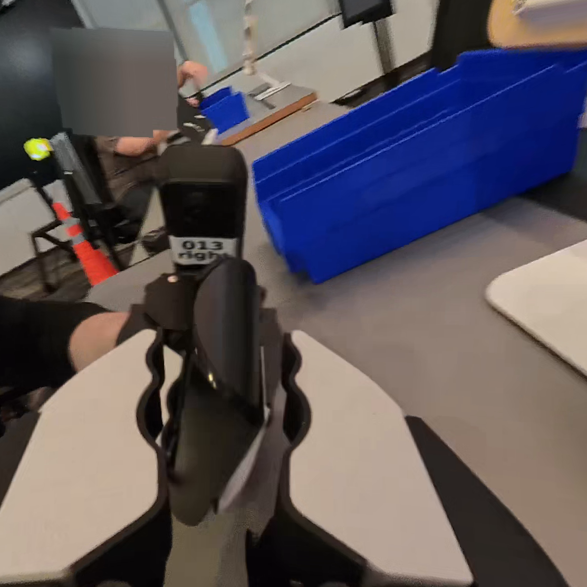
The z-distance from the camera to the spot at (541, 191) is forty-seven centimetres.
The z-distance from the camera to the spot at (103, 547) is six centimetres.
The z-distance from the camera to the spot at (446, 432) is twenty-six centimetres.
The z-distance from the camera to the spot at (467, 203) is forty-seven centimetres.
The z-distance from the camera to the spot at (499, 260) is forty centimetres.
